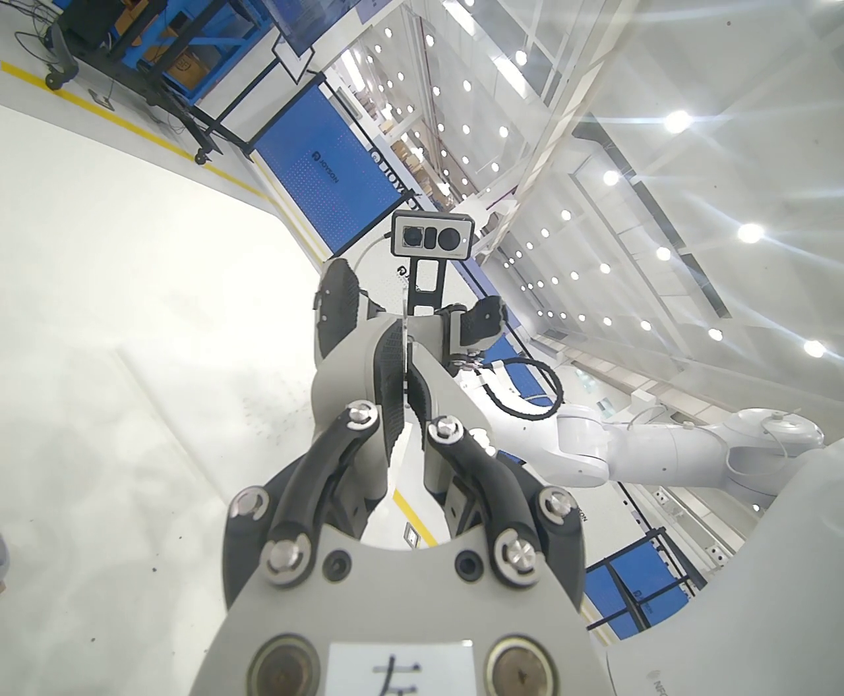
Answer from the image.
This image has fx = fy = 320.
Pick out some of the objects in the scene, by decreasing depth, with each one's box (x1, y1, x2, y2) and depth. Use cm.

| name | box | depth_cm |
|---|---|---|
| blue perforated panel | [256, 86, 400, 252] | 328.3 |
| blue perforated panel | [586, 543, 688, 639] | 244.3 |
| brown cardboard box | [115, 0, 209, 90] | 223.9 |
| blue metal rack | [123, 0, 273, 106] | 216.4 |

